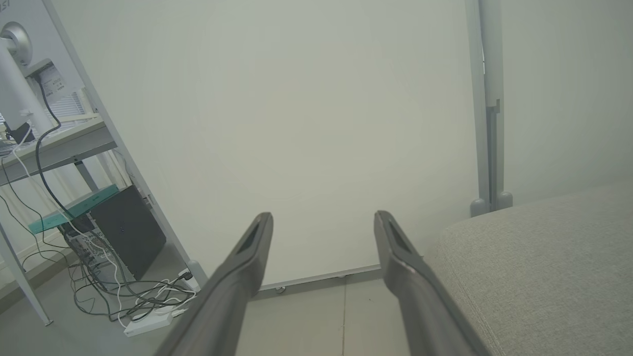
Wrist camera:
Please tell me whether the spot at x=71, y=259 or the spot at x=96, y=281 is farther from the camera.
(a) the spot at x=96, y=281
(b) the spot at x=71, y=259
Answer: b
Which is more close to camera, the spot at x=465, y=223 or the spot at x=553, y=95?
(a) the spot at x=465, y=223
(b) the spot at x=553, y=95
Answer: a
Tell me how far into the scene the spot at x=379, y=54 sits, measured from the camera.
(a) 41 inches
(b) 15 inches
(c) 24 inches
Answer: c
Am I right that the spot at x=46, y=98 is closer to the camera than the spot at x=209, y=163, or not?
(a) Yes
(b) No
Answer: b
distance from the spot at x=96, y=281 to the spot at x=209, y=163?
(a) 51 inches
(b) 79 inches
Answer: a
How long would a straight line from the spot at x=465, y=223 to the spot at x=46, y=98 be?
(a) 59 inches
(b) 99 inches
(c) 168 inches
Answer: a
